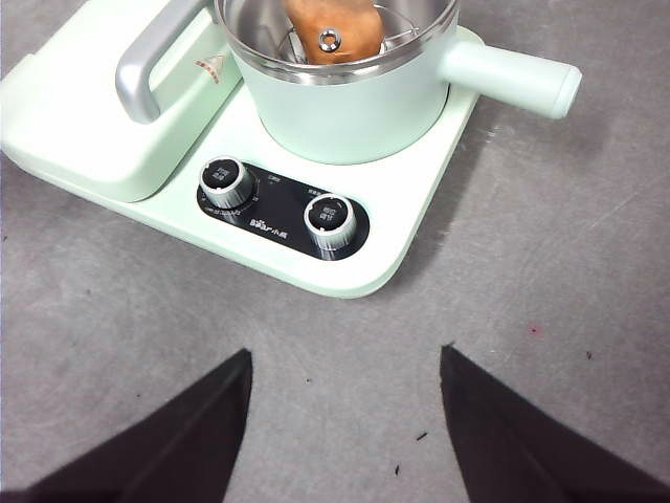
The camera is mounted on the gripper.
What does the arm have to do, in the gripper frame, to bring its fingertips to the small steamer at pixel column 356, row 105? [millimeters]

right 8 mm / up 50 mm / forward 202 mm

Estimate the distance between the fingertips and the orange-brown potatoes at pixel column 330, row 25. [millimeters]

249 mm

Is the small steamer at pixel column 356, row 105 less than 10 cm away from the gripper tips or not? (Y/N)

N

